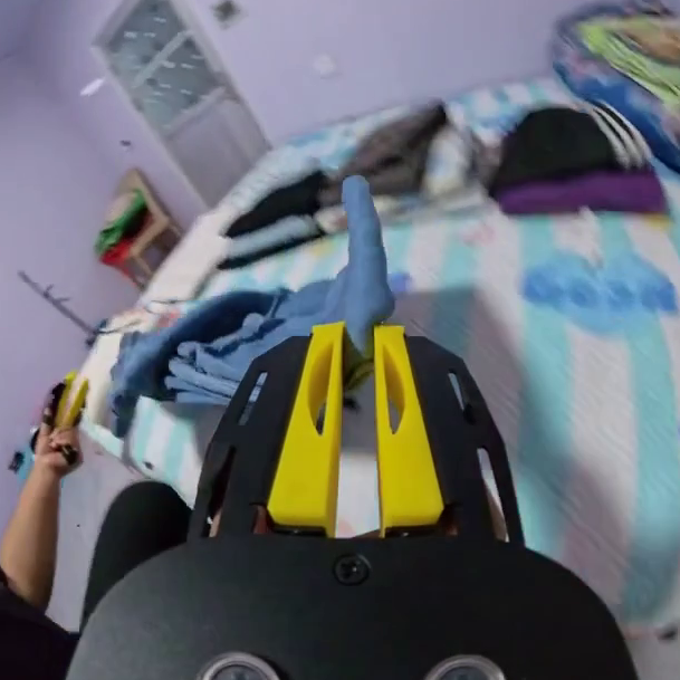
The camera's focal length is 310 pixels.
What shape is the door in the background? Rectangular
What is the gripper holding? A piece of blue fabric
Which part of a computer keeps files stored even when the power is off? The storage drive
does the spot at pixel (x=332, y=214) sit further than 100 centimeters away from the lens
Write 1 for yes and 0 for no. 0
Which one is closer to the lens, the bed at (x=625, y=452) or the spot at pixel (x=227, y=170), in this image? the bed at (x=625, y=452)
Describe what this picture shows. A black and yellow gripper pinches a blue garment above a bed with a striped sheet and piles of clothes, while a person's arm holds another yellow device at the left.
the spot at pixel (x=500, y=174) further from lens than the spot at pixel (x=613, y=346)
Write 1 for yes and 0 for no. 1
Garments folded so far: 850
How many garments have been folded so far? 850 garments
